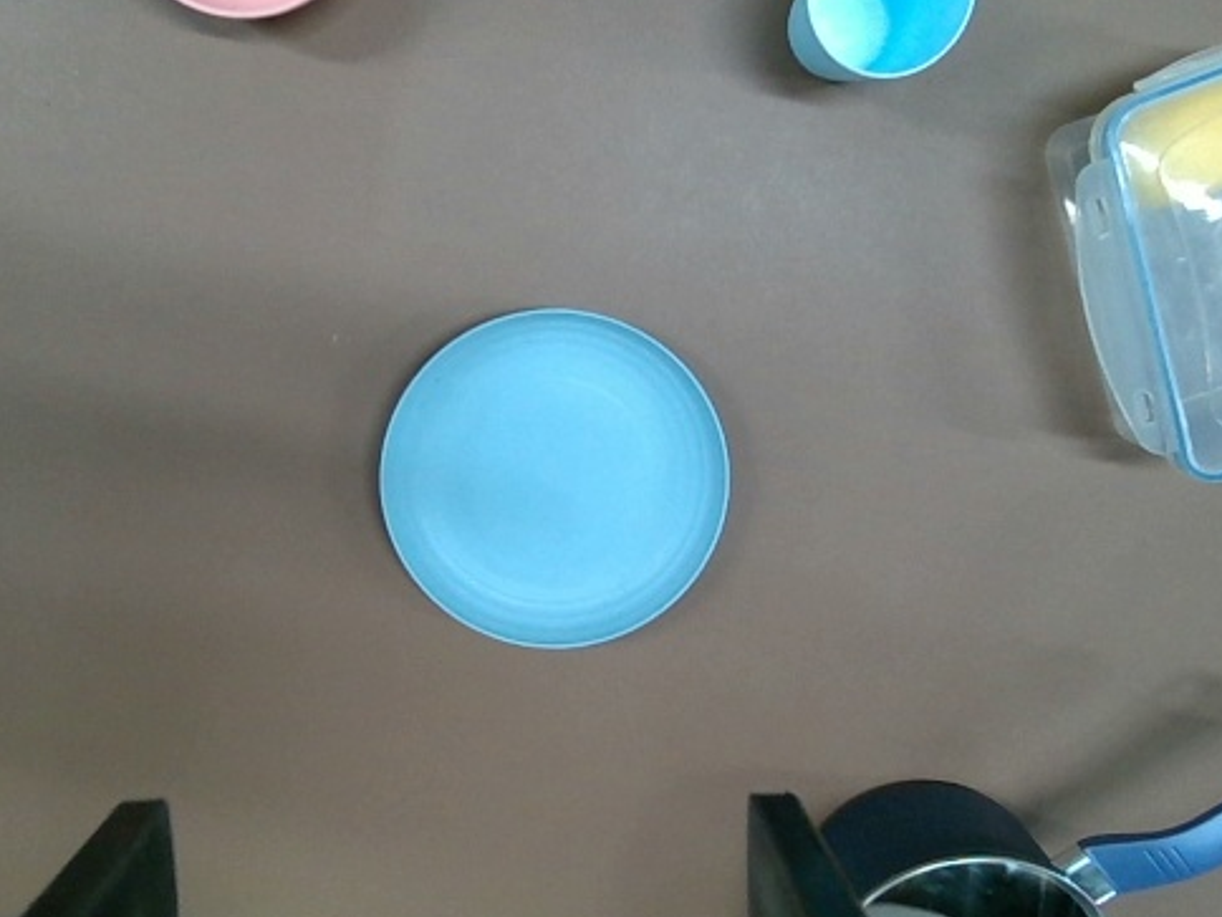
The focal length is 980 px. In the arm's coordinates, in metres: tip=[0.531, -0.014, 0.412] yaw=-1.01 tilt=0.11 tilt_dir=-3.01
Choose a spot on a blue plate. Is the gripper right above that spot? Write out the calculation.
Blue plate: pixel (554, 478)
Going straight down, the gripper lands at: (535, 402)
Error right in the image ≈ 0.011 m
Error up in the image ≈ -0.046 m
Image right, in the arm's axes = (cos(yaw), sin(yaw)) = (cos(-1.01), sin(-1.01)) = (0.532, -0.847)
Image up, in the arm's axes = (-sin(yaw), cos(yaw)) = (0.847, 0.532)
Move = error right · image right + error up · image up = 0.011 · (0.532, -0.847) + (-0.046) · (0.847, 0.532) = (-0.033, -0.034) m
Goal = tip + move = (0.531, -0.014) + (-0.033, -0.034) = (0.498, -0.048) m
Distance to move = √((-0.033)² + (-0.034)²) = 0.047 m
Lined up (within 0.02 m)? 0.047 ≥ 0.02, so no
